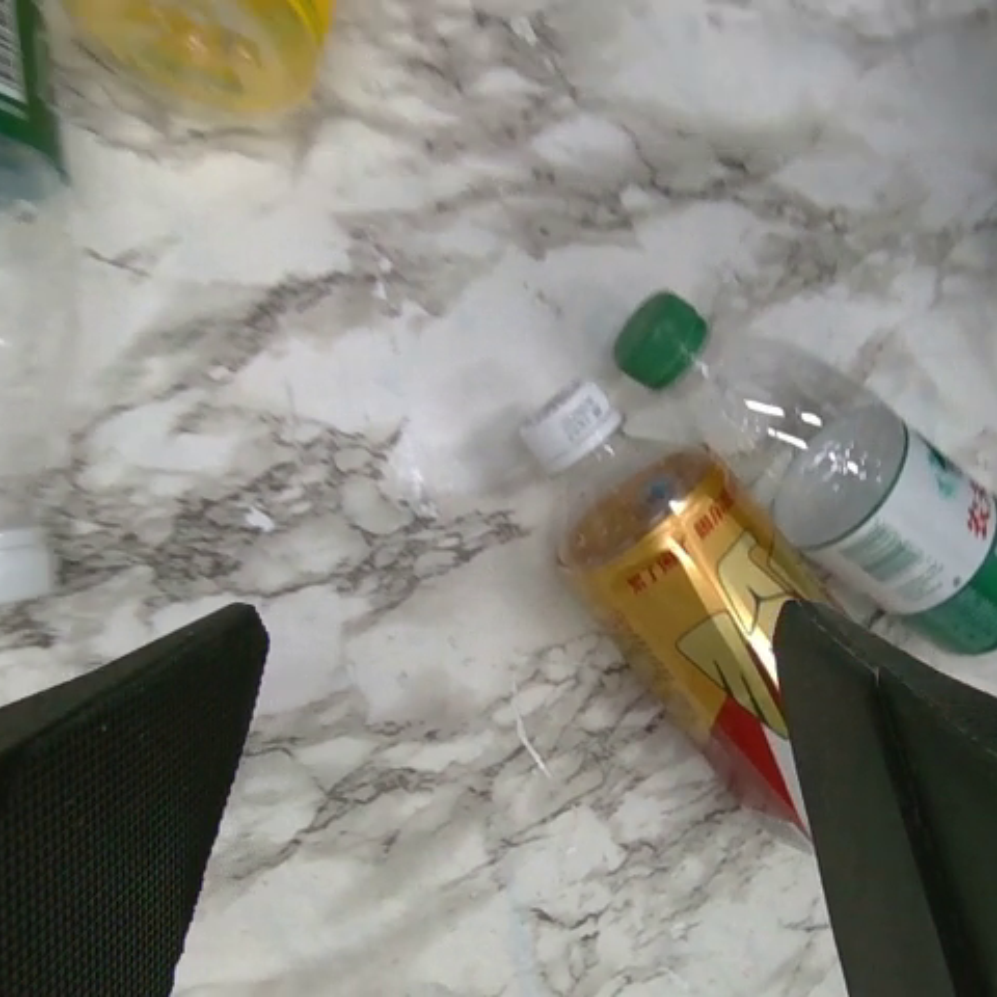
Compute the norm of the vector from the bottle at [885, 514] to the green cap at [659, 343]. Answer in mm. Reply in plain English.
The distance separating the bottle at [885, 514] and the green cap at [659, 343] is roughly 102 mm.
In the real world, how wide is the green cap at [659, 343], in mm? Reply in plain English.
The green cap at [659, 343] measures 31 mm across.
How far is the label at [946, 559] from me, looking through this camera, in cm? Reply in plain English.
The depth of the label at [946, 559] is 33.0 cm.
